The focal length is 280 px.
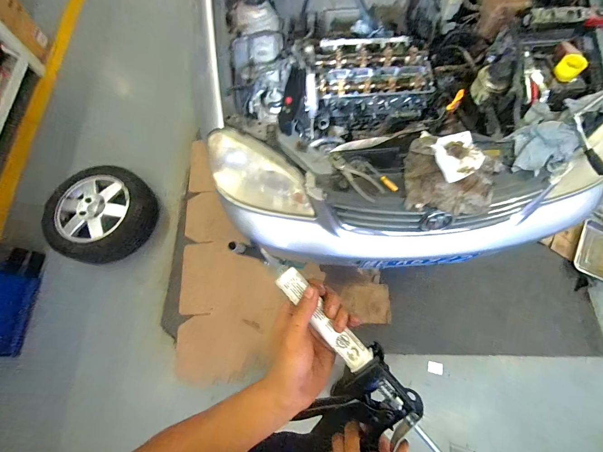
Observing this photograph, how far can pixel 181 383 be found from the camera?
1521 millimetres

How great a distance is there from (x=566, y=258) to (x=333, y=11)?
5.812 ft

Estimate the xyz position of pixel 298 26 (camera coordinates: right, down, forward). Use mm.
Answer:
(-15, -891, 1248)

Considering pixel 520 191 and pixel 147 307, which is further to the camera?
pixel 147 307

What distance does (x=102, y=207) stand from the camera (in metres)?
1.569

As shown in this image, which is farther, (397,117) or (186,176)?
(186,176)

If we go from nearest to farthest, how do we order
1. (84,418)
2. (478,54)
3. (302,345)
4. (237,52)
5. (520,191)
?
(302,345)
(520,191)
(237,52)
(478,54)
(84,418)

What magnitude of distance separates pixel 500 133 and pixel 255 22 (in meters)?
1.003

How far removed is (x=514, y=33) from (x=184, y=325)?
6.481ft

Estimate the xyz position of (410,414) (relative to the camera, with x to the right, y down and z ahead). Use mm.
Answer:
(130, 223, 331)

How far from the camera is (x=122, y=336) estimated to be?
1.544m

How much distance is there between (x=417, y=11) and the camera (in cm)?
124.6

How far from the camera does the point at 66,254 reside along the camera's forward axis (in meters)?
1.523

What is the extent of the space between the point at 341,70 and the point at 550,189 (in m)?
0.823

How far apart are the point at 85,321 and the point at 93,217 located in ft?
1.874

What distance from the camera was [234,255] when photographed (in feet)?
5.525

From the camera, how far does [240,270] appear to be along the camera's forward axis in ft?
5.514

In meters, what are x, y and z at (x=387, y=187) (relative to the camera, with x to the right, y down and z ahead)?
(0.265, -0.118, 0.862)

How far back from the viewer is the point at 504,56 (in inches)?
39.96

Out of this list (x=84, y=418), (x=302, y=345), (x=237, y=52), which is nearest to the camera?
(x=302, y=345)

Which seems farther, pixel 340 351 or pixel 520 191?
pixel 520 191

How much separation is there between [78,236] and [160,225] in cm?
39.7

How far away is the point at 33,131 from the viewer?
2013 millimetres
